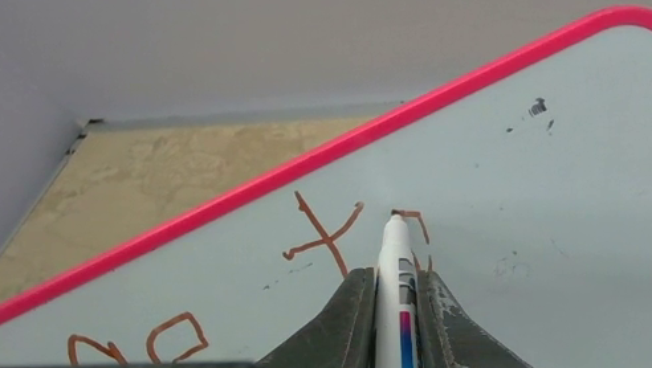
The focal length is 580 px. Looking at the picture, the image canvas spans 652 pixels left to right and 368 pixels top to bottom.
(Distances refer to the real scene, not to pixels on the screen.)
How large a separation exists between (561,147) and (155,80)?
672mm

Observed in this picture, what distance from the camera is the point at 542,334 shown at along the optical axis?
193 mm

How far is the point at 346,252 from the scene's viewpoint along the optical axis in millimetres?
194

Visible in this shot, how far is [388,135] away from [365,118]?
18.05 inches

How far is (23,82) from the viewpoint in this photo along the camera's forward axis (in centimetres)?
86.0

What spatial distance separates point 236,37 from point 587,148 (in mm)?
534

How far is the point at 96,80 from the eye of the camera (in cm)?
81.6

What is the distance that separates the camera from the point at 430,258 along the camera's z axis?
0.192m

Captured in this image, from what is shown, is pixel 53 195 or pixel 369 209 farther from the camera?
pixel 53 195

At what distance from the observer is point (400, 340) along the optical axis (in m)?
0.100

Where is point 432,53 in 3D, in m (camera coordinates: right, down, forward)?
(0.109, -0.133, 0.577)

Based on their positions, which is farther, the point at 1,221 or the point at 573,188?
the point at 1,221

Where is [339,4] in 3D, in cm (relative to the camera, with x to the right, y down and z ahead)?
(1.5, -17.6, 56.9)

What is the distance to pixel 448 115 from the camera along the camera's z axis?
0.592ft

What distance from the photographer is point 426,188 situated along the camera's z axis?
0.186 m

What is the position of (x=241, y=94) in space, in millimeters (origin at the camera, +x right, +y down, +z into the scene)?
(-101, -111, 736)

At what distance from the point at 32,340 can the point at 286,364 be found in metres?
0.157

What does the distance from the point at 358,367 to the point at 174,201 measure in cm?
62.2

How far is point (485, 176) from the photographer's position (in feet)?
0.601

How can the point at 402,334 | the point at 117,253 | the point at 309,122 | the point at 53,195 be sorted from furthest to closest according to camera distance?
the point at 53,195 > the point at 309,122 > the point at 117,253 > the point at 402,334

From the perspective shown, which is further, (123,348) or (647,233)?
(123,348)

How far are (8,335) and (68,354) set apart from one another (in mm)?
20

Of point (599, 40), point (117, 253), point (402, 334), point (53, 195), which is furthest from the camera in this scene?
point (53, 195)
